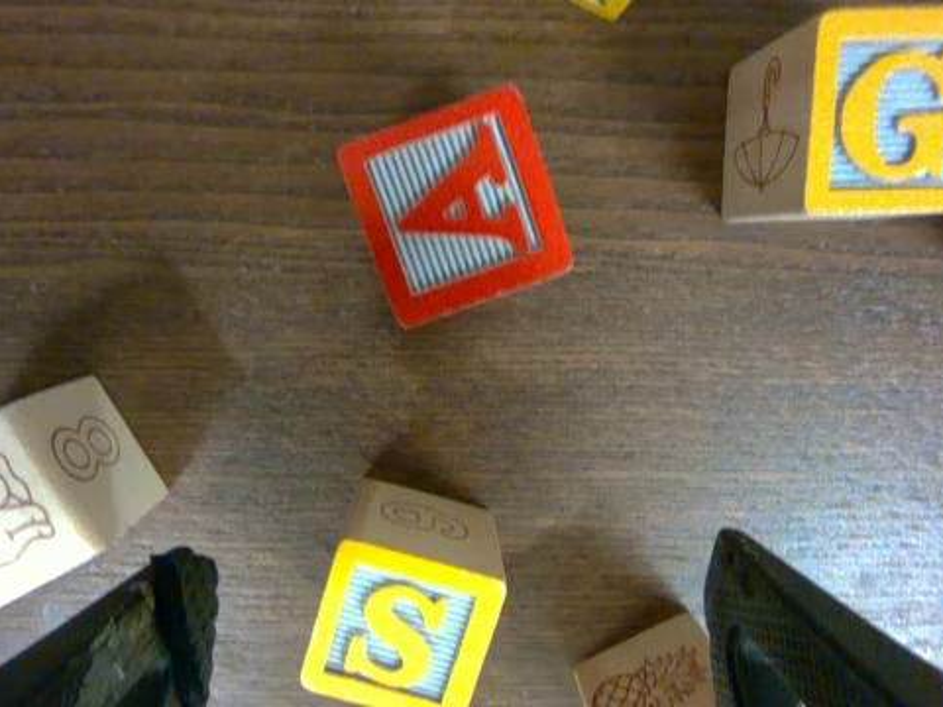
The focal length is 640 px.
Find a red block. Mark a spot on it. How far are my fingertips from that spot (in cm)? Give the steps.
Where the fingertips would meet: pixel (432, 580), depth ≈ 9.5 cm
Red block: pixel (448, 185), depth ≈ 10.1 cm
Ahead = object depth - fingertip depth = 10.1 - 9.5 = 0.6 cm
Right of the fingertips ≈ 0.3 cm
Down from the fingertips ≈ -6.1 cm
Straight-line distance = √(ahead² + right² + down²) = √(0.6² + 0.3² + (-6.1)²) = 6.1 cm
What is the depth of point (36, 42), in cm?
13.1
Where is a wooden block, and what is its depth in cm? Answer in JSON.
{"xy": [16, 497], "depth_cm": 11.2}
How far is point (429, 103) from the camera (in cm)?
13.1
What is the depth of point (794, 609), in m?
0.068
